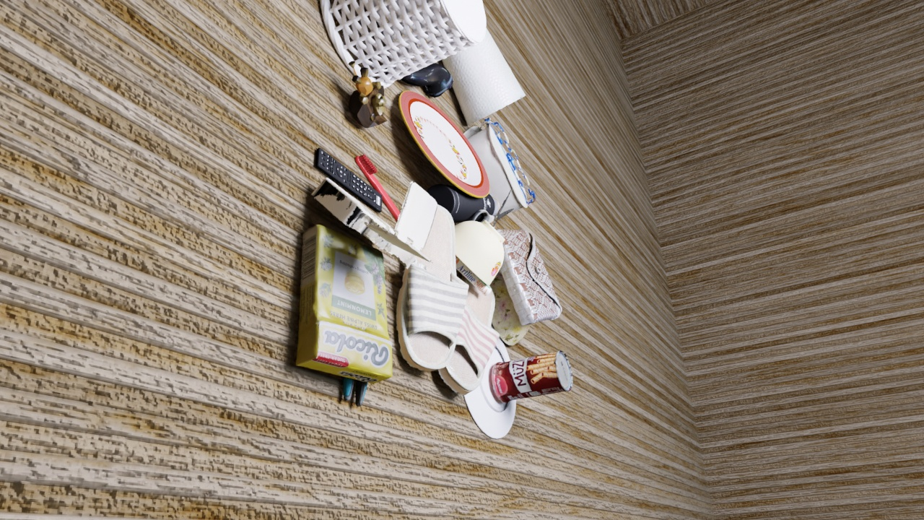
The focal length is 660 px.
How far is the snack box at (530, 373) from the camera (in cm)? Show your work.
Edges: (489, 385), (571, 369)
Actual size parallel to the image plane ≈ 14.1 cm
Apparent size = sqrt((571 - 489)^2 + (385 - 369)^2) = 84 px
Distance from the camera = focal length * actual size / apparent size = 660 * 14.1 / 84 = 110.8 cm
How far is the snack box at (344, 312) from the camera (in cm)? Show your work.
Edges: (350, 237), (343, 377)
Actual size parallel to the image plane ≈ 17.0 cm
Apparent size = sqrt((350 - 343)^2 + (377 - 237)^2) = 140 px
Distance from the camera = focal length * actual size / apparent size = 660 * 17.0 / 140 = 80.1 cm
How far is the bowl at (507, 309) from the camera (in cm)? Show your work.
Edges: (491, 285), (521, 340)
Actual size parallel to the image plane ≈ 11.9 cm
Apparent size = sqrt((521 - 491)^2 + (340 - 285)^2) = 63 px
Distance from the camera = focal length * actual size / apparent size = 660 * 11.9 / 63 = 124.7 cm
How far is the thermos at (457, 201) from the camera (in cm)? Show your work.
Edges: (427, 191), (495, 207)
Actual size parallel to the image plane ≈ 12.5 cm
Apparent size = sqrt((495 - 427)^2 + (207 - 191)^2) = 70 px
Distance from the camera = focal length * actual size / apparent size = 660 * 12.5 / 70 = 117.9 cm
